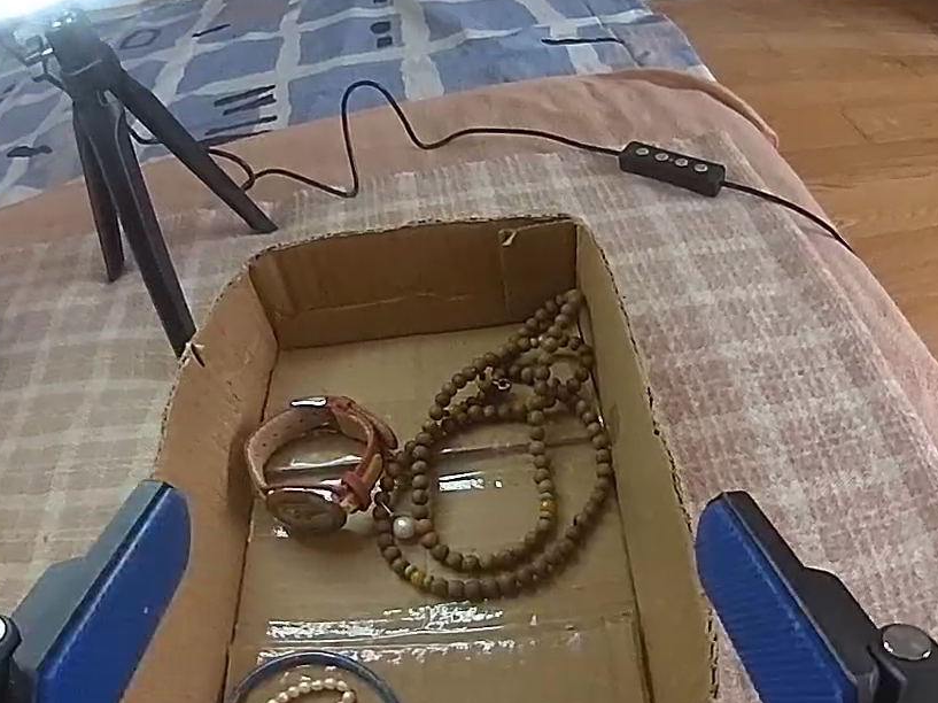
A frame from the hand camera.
Bucketing x into two bins where bin 0 is the left half, which does the brown watch fall in, column 0 or column 1?
=> column 0
Measuring x from the photo's centre, increasing to the right, is the brown watch's horizontal error positive or negative?
=> negative
